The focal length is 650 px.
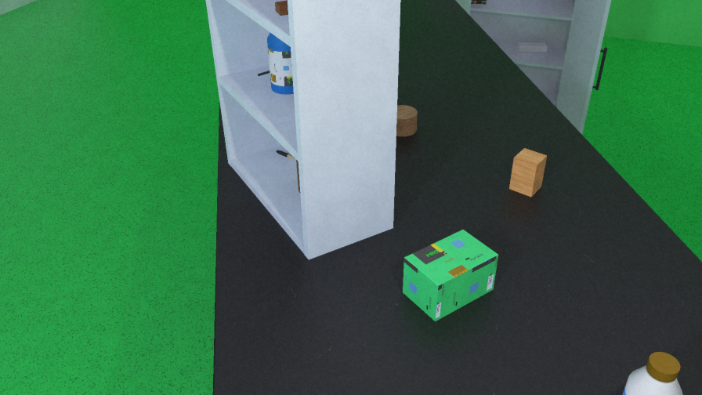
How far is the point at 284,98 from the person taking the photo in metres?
1.06

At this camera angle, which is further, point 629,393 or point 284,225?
point 284,225

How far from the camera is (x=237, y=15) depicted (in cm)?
110.2

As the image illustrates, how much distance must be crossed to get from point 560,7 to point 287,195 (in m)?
1.86

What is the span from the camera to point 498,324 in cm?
89.3

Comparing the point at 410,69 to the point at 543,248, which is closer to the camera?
the point at 543,248

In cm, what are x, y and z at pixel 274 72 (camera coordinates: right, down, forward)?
(-12.6, -20.5, 106.1)

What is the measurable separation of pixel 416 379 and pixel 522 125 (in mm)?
732

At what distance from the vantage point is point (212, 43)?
43.83 inches

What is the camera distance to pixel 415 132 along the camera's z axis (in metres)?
1.35

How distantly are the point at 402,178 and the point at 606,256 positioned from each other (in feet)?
1.25

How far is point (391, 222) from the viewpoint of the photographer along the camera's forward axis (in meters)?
1.07

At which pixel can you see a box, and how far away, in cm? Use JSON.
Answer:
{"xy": [449, 274], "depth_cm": 87.7}

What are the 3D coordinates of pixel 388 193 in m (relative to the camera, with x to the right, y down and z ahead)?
(0.061, -0.007, 1.031)

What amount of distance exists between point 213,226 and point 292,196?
1.34 m

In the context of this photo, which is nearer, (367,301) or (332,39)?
(332,39)

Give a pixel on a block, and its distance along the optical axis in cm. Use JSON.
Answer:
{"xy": [527, 172], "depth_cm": 112.8}

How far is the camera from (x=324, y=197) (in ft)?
3.17

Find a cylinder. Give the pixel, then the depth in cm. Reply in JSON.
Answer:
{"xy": [406, 121], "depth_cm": 131.3}

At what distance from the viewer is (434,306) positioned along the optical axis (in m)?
0.89
